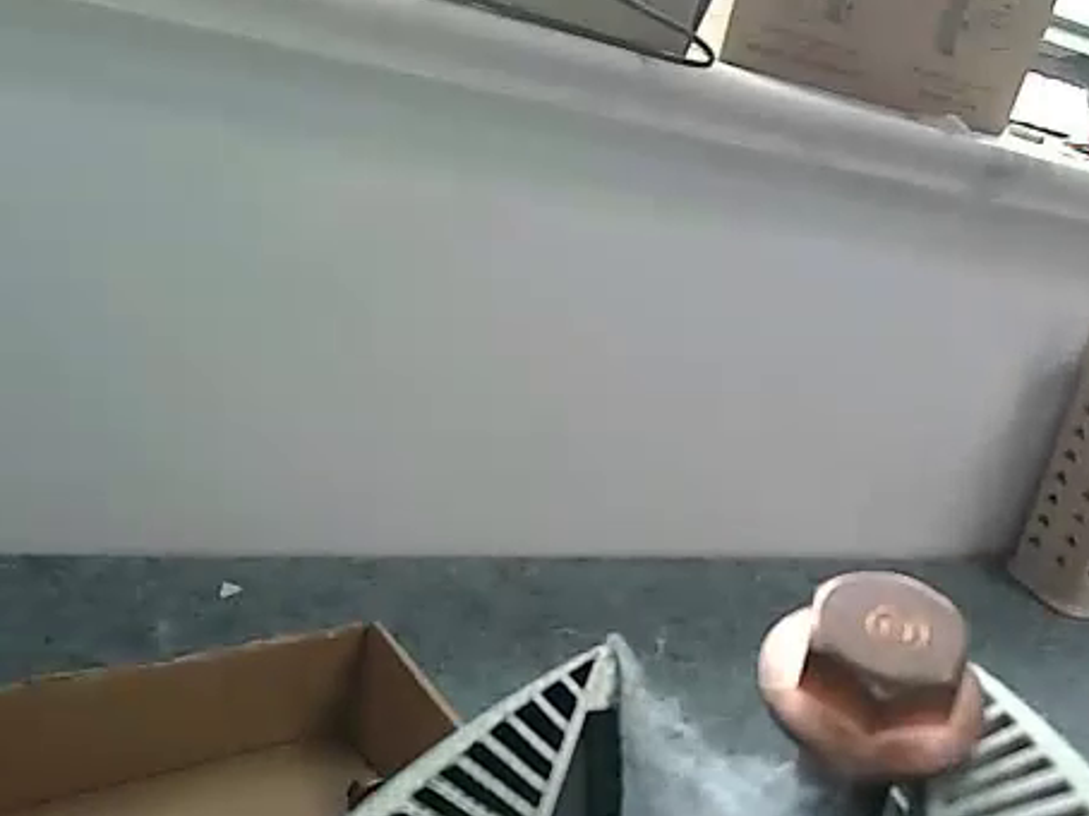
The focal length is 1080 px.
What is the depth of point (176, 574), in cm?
49.7
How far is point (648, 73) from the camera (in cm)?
46.3
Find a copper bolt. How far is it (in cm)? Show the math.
Pixel: (874, 658)
Edge pixels: (785, 726), (965, 636)
Apparent size = sqrt((965 - 785)**2 + (726 - 636)**2) = 201 px
Physical size ~ 2.1 cm
Depth = focal length * physical size / apparent size = 1080 * 2.1 / 201 = 11.3 cm
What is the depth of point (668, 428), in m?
0.590
